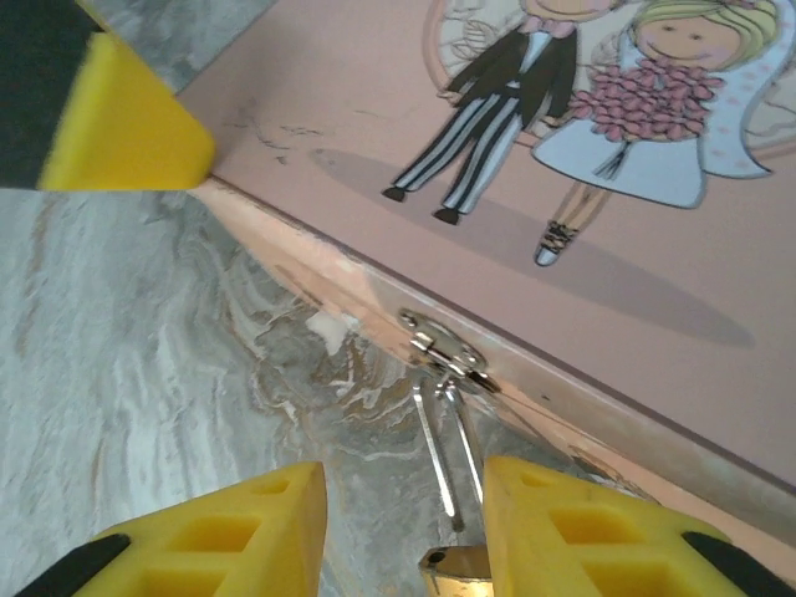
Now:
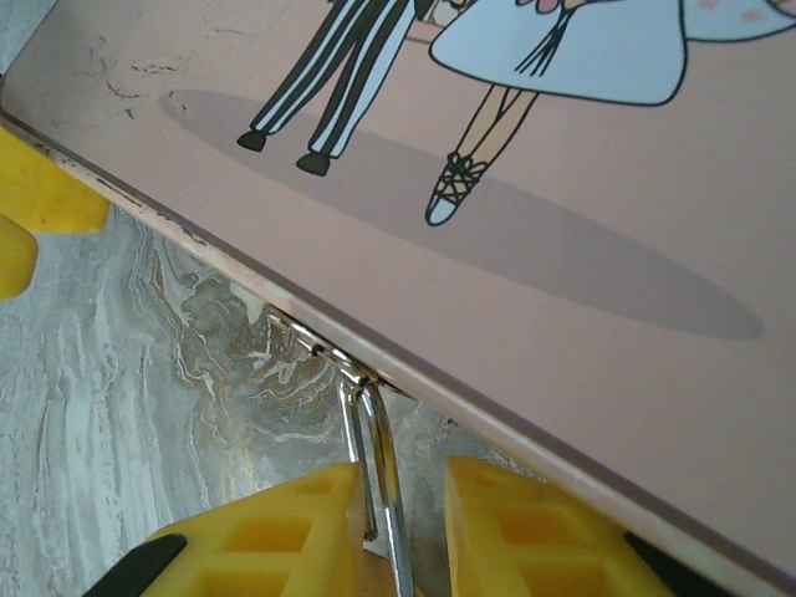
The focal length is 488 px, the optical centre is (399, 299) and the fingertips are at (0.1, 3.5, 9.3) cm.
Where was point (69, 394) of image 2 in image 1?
[129, 426]
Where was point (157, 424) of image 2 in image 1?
[234, 451]
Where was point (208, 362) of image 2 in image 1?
[287, 391]
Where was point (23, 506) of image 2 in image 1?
[75, 541]
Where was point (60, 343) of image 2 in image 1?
[116, 377]
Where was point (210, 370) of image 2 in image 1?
[290, 398]
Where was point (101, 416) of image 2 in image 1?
[169, 445]
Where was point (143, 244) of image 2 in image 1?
[209, 285]
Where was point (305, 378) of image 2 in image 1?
[391, 403]
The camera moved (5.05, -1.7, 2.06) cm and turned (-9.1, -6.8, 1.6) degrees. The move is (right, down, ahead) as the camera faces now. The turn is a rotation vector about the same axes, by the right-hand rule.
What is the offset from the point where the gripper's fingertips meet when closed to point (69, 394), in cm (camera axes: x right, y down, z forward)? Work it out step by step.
In image 1: (129, 426)
Lens distortion: small
With the camera's turn undone = (129, 426) rotated by (9.1, 6.8, -1.6) degrees = (209, 347)
Shift in x = 209 - 69 = 140 px
Pixels from centre = 209 - 399 = -190 px
Depth = (focal length * move right - pixels from centre * move ahead) / shift = (488 * 5.05 - (-190) * 2.06) / 140 = (2464.4 - (-391.4)) / 140 = 2855.8 / 140 = 20.4 cm
Right of the camera ~ -14.0 cm
Down from the camera ~ 4.1 cm
Offset = (right, down, depth) - fingertips = (-14.0, 4.1, 20.4) - (0.1, 3.5, 9.3) = (-14.1, 0.6, 11.1) cm
Would closing now pinch that exact spot? no
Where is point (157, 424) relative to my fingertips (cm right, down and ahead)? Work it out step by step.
In image 1: (234, 451)
Lens distortion: small
With the camera's turn undone = (234, 451) rotated by (9.1, 6.8, -1.6) degrees = (304, 369)
Shift in x = 304 - 157 = 147 px
Pixels from centre = 304 - 399 = -95 px
Depth = (focal length * move right - pixels from centre * move ahead) / shift = (488 * 5.05 - (-95) * 2.06) / 147 = (2464.4 - (-195.7)) / 147 = 2660.1 / 147 = 18.1 cm
Right of the camera = (x - centre x) * depth / focal length = (157 - 399) * 18.1 / 488 = -9.0 cm
Down from the camera = (y - centre y) * depth / focal length = (424 - 299) * 18.1 / 488 = 4.6 cm
Offset = (right, down, depth) - fingertips = (-9.0, 4.6, 18.1) - (0.1, 3.5, 9.3) = (-9.1, 1.1, 8.8) cm
Would closing now pinch that exact spot? no
